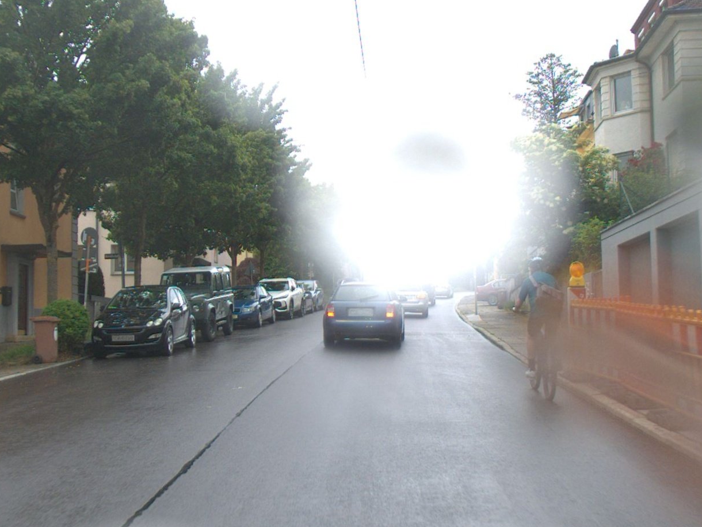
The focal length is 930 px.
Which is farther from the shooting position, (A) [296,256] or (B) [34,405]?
(A) [296,256]

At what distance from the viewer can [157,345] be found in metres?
19.6

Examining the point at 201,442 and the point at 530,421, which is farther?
the point at 530,421

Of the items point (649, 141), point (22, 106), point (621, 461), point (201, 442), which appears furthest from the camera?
point (649, 141)

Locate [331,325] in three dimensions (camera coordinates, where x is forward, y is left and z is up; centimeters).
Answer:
(1961, 41, -124)

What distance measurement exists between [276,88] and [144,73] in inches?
902

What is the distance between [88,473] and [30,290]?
21.8m

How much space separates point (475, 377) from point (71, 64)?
13.8m

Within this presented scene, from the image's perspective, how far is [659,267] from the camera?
61.4ft

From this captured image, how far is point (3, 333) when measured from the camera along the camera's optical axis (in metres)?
26.0

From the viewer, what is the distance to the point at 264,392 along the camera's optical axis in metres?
12.5

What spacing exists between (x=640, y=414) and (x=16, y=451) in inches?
252

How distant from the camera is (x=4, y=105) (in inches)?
694

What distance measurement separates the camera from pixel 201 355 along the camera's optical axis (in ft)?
63.9

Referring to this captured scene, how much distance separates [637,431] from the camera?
31.2ft

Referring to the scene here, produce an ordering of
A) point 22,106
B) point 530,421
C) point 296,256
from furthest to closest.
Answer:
point 296,256
point 22,106
point 530,421

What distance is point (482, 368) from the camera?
16.2 meters

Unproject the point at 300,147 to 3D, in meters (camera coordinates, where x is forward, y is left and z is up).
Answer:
(48.23, 2.61, 5.75)

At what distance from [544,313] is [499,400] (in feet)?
4.06

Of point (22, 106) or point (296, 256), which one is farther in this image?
point (296, 256)

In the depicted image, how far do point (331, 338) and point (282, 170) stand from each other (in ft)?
78.5

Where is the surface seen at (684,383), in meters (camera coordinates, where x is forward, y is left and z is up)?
(9.22, -3.27, -1.13)

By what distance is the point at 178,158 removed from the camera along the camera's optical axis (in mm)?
25789
